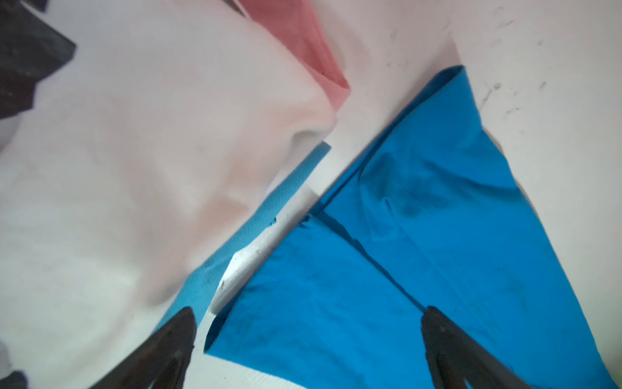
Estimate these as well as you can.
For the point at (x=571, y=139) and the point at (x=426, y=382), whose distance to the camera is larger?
The point at (x=426, y=382).

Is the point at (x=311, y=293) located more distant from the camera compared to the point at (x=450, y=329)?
Yes.

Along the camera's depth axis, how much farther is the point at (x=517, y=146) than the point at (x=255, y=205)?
~98 mm.

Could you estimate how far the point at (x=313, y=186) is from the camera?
~161 mm.

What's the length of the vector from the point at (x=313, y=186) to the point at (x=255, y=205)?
~71 mm.

